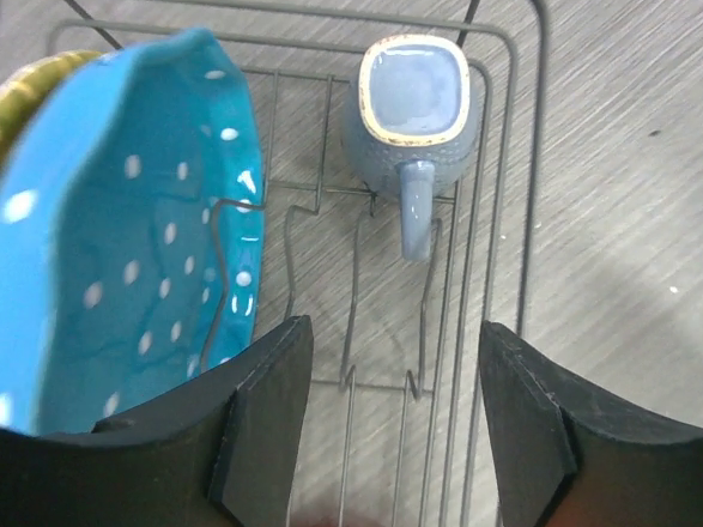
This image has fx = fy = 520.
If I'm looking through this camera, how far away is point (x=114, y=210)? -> ~6.7 inches
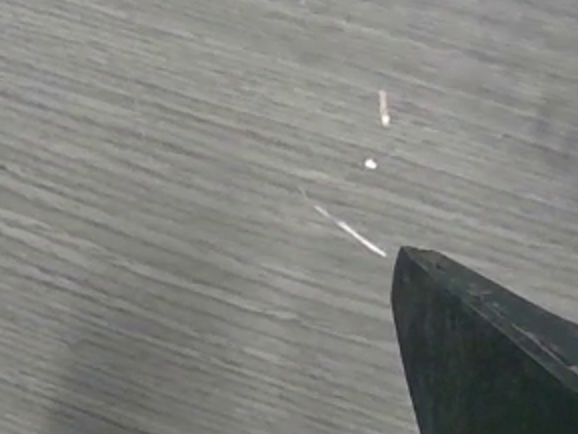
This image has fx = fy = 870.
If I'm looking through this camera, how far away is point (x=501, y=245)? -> ~9.2 inches
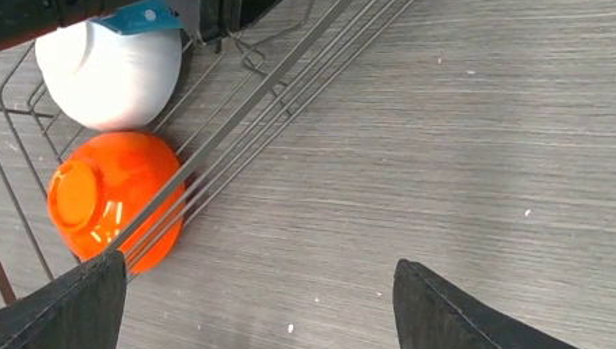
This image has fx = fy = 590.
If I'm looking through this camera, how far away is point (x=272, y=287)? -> ~16.4 inches
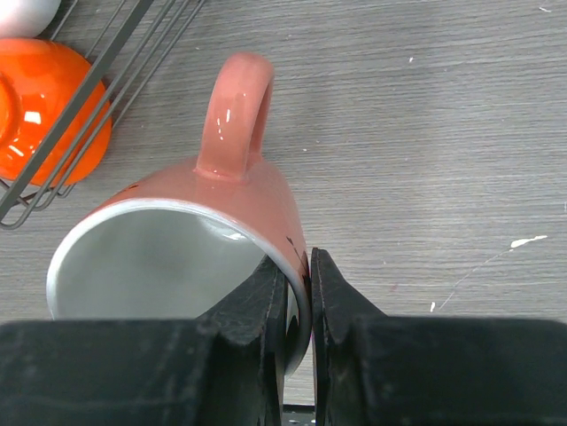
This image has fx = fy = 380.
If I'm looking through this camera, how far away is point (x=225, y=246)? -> ~7.1 inches
